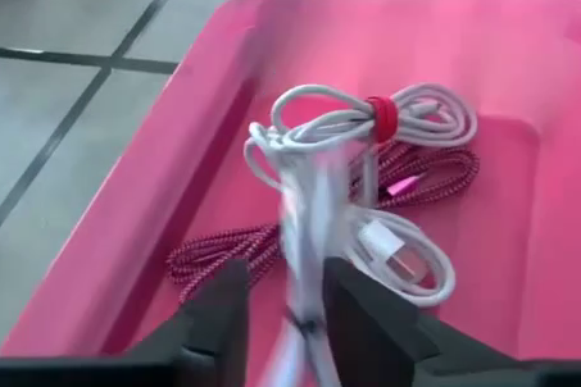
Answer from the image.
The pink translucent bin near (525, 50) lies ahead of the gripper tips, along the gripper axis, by 10.8 centimetres.
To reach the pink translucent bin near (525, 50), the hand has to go right.
